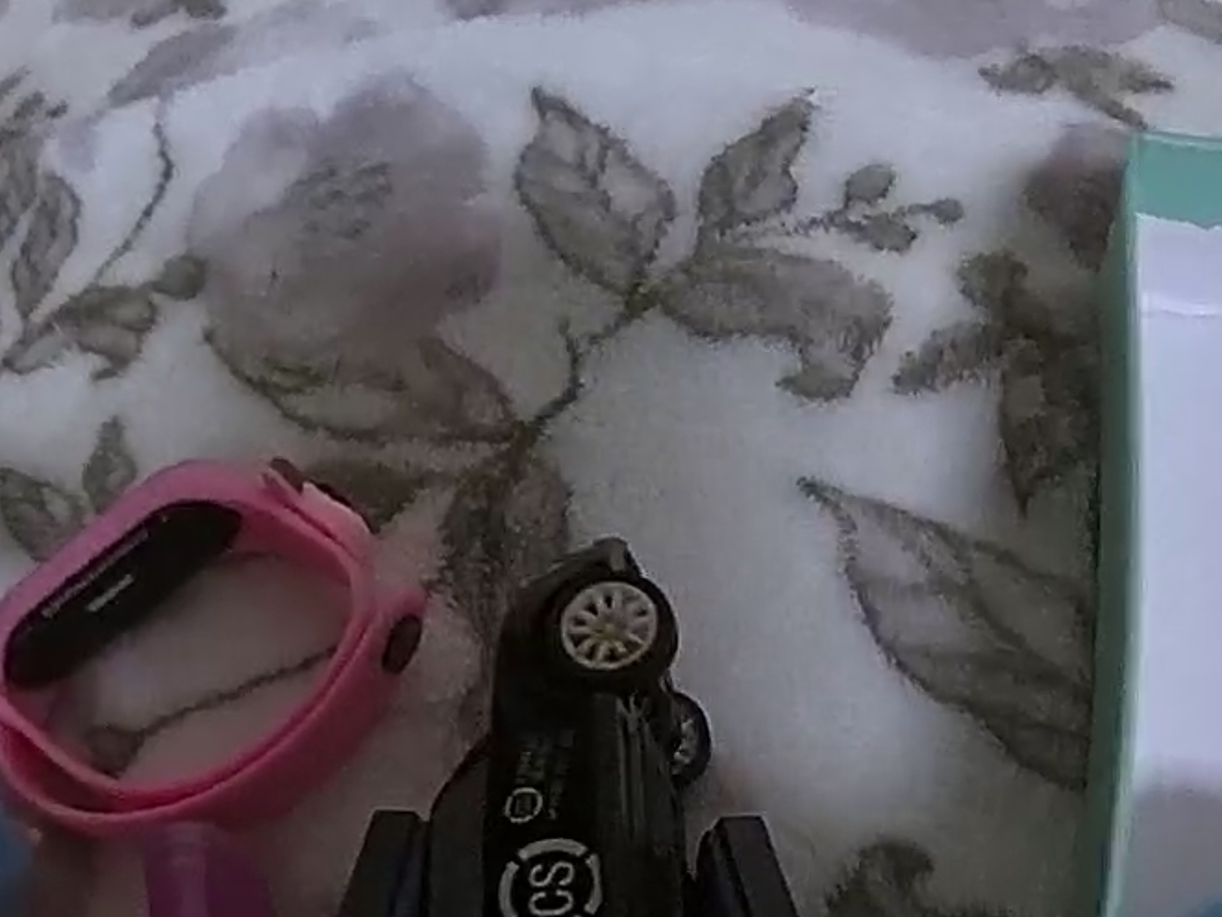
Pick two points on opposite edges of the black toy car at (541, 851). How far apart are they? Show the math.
Actual size ≈ 2.4 cm
Edge pixels: (429, 853), (686, 849)
Size in the image = √((686 − 429)² + (853 − 849)²) = 257 px
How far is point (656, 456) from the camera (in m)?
0.16
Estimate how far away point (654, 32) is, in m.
0.20
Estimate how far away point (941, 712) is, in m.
0.13
